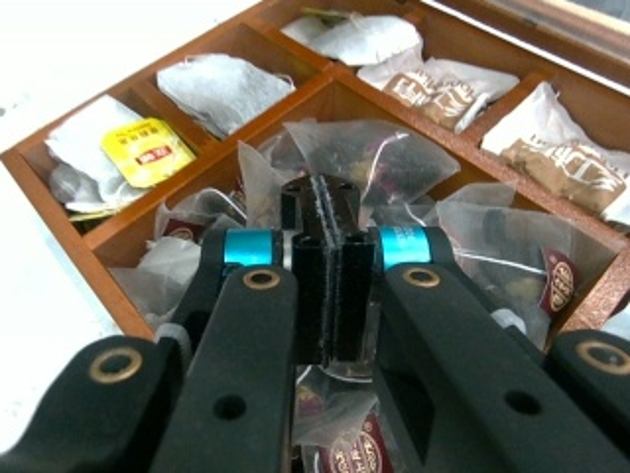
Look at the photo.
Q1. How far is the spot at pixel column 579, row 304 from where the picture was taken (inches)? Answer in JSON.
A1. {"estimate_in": 5.1}

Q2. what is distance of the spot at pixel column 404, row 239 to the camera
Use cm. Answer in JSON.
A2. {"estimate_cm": 9.5}

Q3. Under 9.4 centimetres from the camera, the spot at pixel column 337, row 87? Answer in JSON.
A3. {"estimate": false}

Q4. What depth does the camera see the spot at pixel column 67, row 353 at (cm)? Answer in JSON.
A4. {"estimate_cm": 17.3}

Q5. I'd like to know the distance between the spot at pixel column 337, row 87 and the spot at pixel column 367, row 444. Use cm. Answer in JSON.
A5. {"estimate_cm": 13.5}

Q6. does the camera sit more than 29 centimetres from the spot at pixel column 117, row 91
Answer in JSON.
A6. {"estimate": false}

